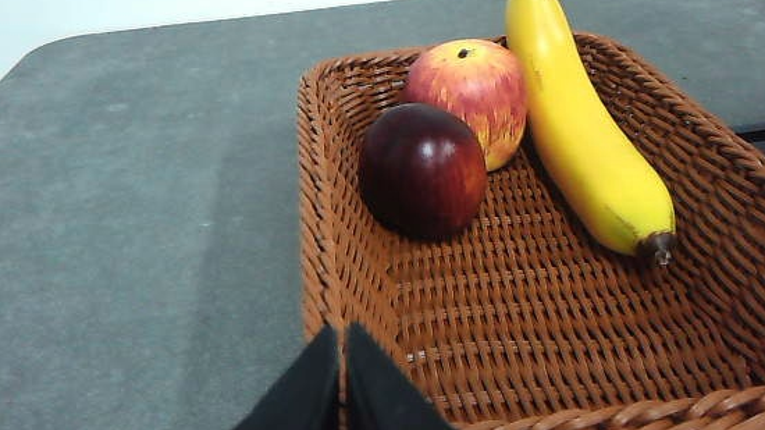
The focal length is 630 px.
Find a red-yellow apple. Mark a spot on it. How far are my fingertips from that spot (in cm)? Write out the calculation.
Where the fingertips would meet: pixel (347, 343), depth: about 12.3 cm
Red-yellow apple: pixel (474, 92), depth: about 32.9 cm
Ahead = object depth - fingertip depth = 32.9 - 12.3 = 20.6 cm
Right of the fingertips: about 6.8 cm
Down from the fingertips: about -8.1 cm
Distance = sqrt(ahead^2 + right^2 + down^2) = sqrt(20.6^2 + 6.8^2 + (-8.1)^2) = 23.2 cm
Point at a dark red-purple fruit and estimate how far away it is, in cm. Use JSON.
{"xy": [424, 171], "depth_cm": 29.3}
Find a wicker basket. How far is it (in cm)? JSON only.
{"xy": [557, 400], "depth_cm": 23.8}
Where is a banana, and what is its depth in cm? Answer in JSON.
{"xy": [576, 116], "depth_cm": 32.4}
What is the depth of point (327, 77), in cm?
38.5
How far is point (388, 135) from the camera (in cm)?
30.2
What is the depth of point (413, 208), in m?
0.303
